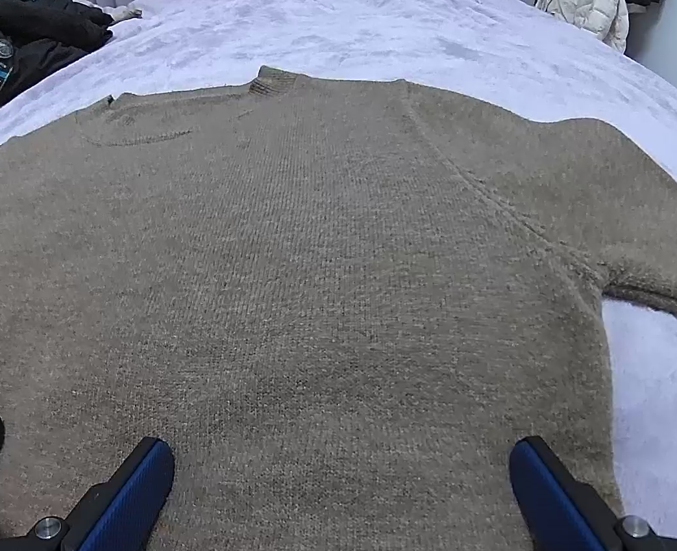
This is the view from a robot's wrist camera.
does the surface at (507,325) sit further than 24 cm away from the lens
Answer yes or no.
no
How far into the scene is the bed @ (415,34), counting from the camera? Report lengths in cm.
38.3
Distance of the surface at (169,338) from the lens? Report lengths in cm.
12.0
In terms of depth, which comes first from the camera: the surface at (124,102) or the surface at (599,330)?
surface at (599,330)
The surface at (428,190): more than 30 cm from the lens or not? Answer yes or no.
no
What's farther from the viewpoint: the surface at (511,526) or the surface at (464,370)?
surface at (464,370)
